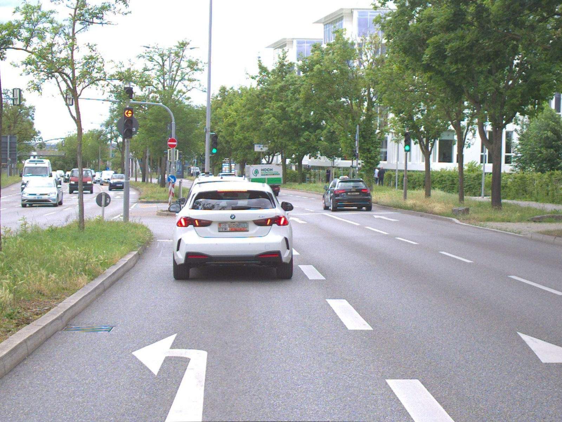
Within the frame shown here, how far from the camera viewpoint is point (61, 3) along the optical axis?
87.3 ft

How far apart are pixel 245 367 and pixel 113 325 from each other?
323 centimetres

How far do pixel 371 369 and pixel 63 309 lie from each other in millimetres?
4429

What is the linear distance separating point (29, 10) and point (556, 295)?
614 inches

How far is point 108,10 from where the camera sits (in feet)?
87.8

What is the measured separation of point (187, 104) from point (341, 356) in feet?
217

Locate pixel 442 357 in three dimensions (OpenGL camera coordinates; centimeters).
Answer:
(139, -125, -1038)

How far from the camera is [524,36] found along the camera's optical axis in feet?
102

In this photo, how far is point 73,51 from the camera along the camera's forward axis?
2506 cm

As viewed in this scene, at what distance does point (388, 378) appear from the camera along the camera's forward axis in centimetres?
923

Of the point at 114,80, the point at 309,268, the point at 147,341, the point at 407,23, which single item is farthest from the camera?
the point at 407,23

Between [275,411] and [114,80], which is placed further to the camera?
[114,80]

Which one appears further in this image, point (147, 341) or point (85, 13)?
point (85, 13)

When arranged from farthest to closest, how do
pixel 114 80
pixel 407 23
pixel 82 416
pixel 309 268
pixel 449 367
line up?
pixel 407 23
pixel 114 80
pixel 309 268
pixel 449 367
pixel 82 416

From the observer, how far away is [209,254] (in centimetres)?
1741

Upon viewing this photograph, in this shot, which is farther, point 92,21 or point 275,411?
point 92,21

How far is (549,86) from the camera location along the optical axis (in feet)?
142

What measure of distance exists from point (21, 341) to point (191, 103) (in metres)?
66.7

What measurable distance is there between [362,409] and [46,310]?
18.9 ft

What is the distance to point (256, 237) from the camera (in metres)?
17.5

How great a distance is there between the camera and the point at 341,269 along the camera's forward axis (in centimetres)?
2012

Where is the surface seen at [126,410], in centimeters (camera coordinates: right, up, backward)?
(-103, -132, -801)

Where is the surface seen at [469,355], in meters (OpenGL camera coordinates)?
(1.66, -1.26, -10.62)
